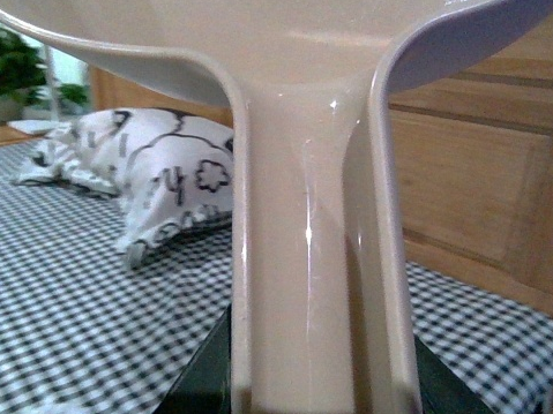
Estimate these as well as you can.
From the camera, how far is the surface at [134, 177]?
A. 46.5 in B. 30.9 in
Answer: B
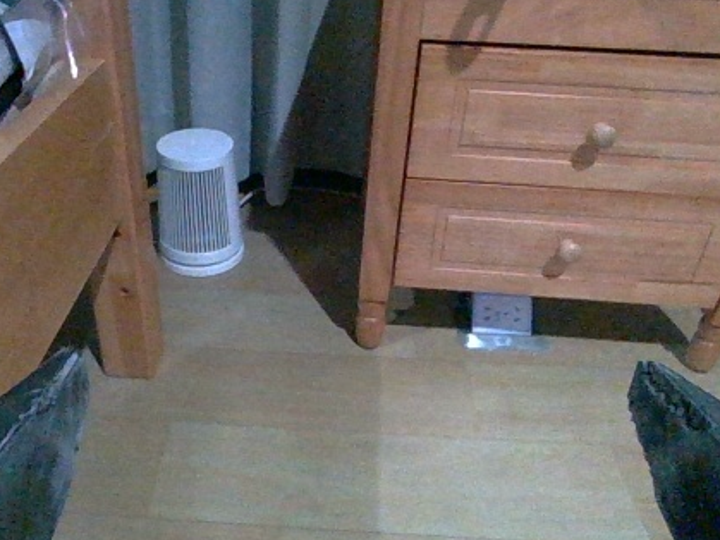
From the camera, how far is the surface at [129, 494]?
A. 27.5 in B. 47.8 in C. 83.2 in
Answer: A
